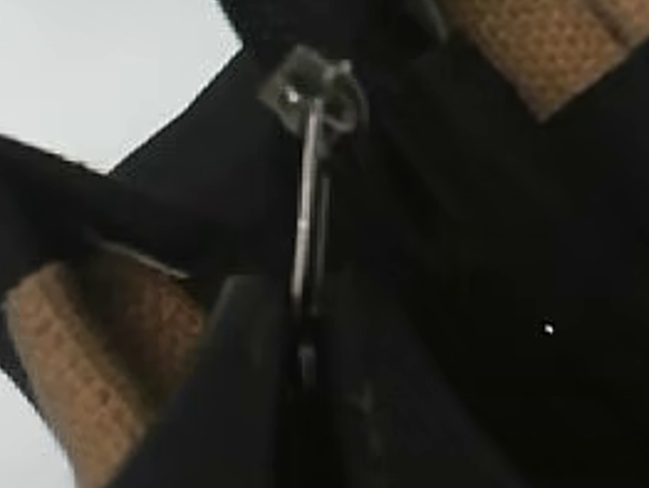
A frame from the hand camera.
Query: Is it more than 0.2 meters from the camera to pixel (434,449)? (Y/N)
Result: N.
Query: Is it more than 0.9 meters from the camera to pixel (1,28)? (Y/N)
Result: N.
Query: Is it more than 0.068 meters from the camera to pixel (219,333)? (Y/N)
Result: Y.
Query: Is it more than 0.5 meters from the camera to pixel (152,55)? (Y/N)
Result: N.
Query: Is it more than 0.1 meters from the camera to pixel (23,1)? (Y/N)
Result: Y.
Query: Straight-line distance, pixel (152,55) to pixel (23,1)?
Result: 0.046 meters.
